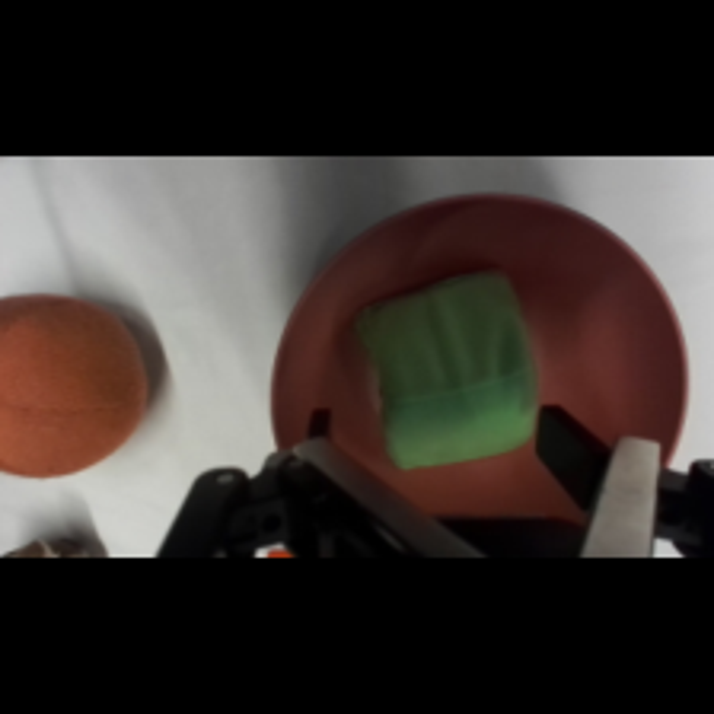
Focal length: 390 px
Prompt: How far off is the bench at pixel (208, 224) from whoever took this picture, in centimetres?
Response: About 20.7 cm from the camera.

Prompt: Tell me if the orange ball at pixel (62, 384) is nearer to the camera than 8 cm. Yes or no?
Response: No.

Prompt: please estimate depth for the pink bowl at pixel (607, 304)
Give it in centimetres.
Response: I'd estimate 17.7 cm.

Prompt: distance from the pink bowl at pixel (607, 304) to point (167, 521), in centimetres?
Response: About 27.9 cm, straight-line.

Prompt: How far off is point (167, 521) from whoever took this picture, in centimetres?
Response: Around 24.8 cm.

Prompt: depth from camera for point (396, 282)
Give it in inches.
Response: I'd estimate 7.7 in.

